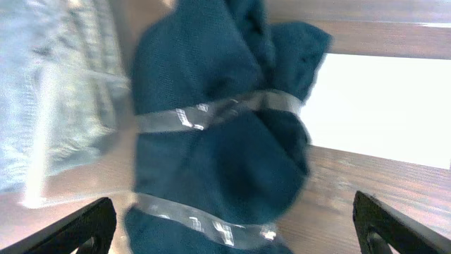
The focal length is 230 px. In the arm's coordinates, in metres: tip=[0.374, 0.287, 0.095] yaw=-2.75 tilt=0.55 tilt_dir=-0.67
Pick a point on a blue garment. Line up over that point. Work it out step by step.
Blue garment: pixel (229, 168)
Where the gripper would land: (235, 196)
Offset right in the picture ≈ -0.004 m
Offset up in the picture ≈ 0.014 m
Picture right, in the arm's axes = (cos(yaw), sin(yaw)) = (cos(-2.75), sin(-2.75)) = (-0.924, -0.382)
Picture up, in the arm's axes = (-sin(yaw), cos(yaw)) = (0.382, -0.924)
Move = offset right × picture right + offset up × picture up = -0.004 × (-0.924, -0.382) + 0.014 × (0.382, -0.924) = (0.009, -0.011) m
Goal = tip + move = (0.374, 0.287) + (0.009, -0.011) = (0.383, 0.276) m
Distance to move = √(0.009² + (-0.011)²) = 0.014 m
Lined up before moving (within 0.02 m)? 0.014 < 0.02, so yes
